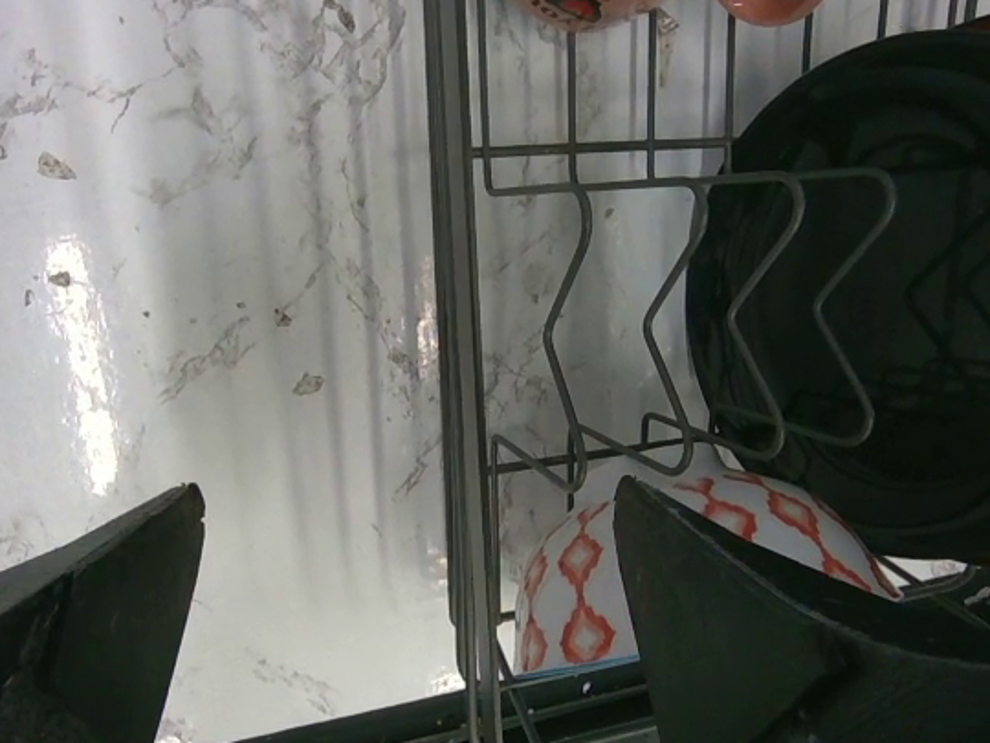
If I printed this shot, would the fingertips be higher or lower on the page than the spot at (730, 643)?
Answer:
higher
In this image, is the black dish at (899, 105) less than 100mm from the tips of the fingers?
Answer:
nope
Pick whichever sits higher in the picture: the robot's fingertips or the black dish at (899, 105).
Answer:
the black dish at (899, 105)
